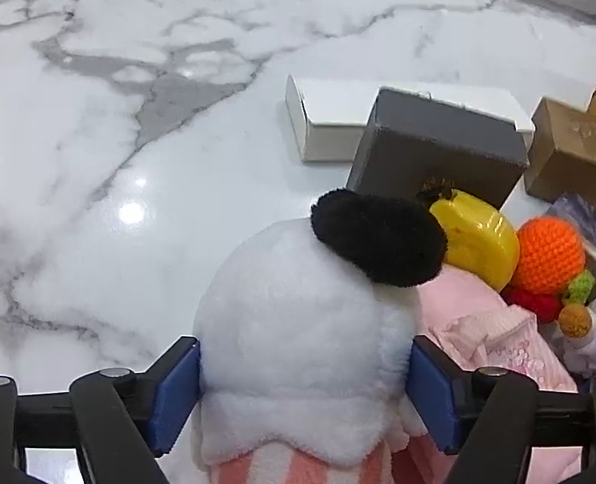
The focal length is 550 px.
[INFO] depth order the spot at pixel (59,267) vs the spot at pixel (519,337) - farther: The spot at pixel (59,267).
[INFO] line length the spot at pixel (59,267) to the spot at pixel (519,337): 0.201 m.
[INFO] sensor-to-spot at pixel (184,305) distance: 0.237 m.
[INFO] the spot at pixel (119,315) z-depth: 0.228 m.
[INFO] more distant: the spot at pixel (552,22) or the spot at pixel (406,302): The spot at pixel (552,22).
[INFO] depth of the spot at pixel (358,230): 0.134 m.
